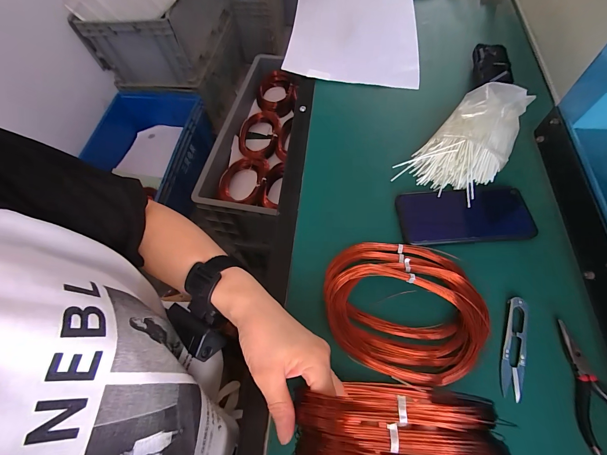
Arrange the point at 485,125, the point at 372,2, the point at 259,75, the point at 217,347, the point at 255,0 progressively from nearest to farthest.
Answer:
the point at 217,347 → the point at 485,125 → the point at 372,2 → the point at 259,75 → the point at 255,0

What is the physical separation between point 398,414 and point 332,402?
0.148ft

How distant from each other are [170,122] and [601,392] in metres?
1.66

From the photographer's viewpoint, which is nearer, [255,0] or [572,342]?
[572,342]

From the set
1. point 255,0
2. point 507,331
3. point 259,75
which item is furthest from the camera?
point 255,0

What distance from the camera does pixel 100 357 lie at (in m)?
0.19

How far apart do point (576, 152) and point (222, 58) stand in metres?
1.60

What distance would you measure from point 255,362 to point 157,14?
1.28m

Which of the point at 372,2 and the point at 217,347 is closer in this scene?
the point at 217,347

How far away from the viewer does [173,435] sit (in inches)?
8.55

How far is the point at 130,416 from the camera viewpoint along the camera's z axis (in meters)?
0.19

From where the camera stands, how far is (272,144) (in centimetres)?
87.5

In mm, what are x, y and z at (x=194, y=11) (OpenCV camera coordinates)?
(-457, -906, 1203)

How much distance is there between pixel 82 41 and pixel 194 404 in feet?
4.95

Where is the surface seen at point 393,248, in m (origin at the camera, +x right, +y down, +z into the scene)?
(0.113, 0.027, 0.360)

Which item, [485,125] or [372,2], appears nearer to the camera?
[485,125]

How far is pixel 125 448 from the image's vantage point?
0.614 feet

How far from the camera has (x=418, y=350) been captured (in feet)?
1.00

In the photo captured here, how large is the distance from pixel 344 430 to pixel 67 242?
9.56 inches

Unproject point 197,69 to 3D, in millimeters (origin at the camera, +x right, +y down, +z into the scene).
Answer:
(-464, -692, 1257)

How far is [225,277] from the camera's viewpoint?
0.28m

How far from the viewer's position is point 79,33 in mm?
1128

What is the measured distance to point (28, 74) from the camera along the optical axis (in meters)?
1.22
